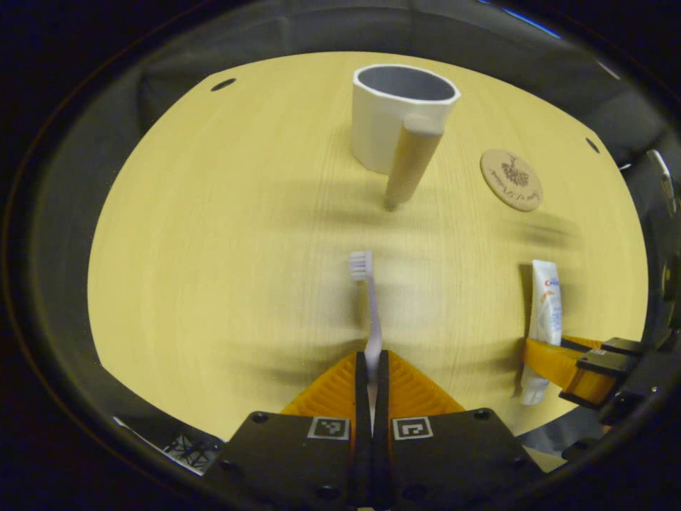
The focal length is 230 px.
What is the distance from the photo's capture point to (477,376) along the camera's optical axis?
0.464ft

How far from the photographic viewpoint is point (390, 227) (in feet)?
0.58

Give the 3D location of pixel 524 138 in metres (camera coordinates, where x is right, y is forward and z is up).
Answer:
(0.255, 0.197, 0.195)

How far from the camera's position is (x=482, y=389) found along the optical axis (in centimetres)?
13.7

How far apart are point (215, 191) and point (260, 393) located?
21.4 centimetres

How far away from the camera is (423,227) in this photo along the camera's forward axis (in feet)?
0.58

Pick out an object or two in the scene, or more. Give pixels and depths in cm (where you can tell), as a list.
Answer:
- cup [401, 118]
- bench [216, 249]: 17.9 cm

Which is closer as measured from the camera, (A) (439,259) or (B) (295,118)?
(A) (439,259)

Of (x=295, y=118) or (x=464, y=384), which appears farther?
(x=295, y=118)

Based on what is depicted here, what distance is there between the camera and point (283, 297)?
0.549 feet

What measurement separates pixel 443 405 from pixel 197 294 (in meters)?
0.20

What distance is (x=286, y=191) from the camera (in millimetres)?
188

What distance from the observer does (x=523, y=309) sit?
5.94 inches

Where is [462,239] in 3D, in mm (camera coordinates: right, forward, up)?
(103, 171, 16)

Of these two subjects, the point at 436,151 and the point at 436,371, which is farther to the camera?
the point at 436,151

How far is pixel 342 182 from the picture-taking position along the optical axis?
0.19 meters

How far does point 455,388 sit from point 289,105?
388mm

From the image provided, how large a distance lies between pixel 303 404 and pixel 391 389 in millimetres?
42
